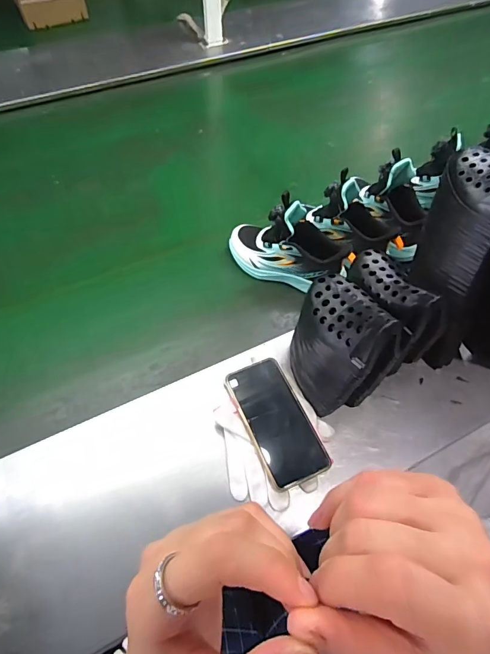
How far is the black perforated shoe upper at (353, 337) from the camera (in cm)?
48.9
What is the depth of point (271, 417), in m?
0.497
